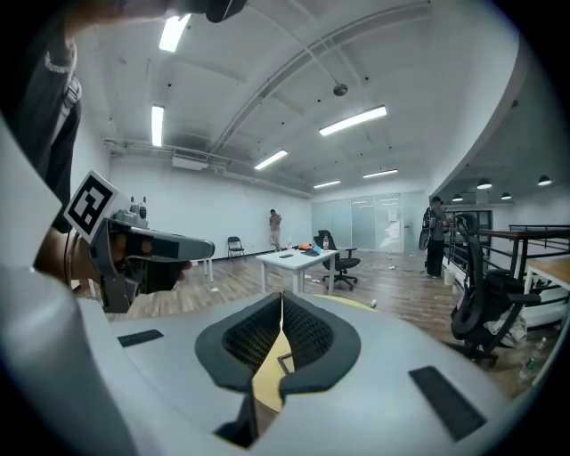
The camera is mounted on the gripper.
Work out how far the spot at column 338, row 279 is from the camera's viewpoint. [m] 2.365 m
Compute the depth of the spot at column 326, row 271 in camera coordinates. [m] 3.152 m
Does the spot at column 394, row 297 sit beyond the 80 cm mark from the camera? Yes
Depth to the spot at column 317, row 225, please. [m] 6.853 m
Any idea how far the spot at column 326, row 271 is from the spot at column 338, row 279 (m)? 0.793 m
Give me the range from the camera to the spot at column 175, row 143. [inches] 109.8 in
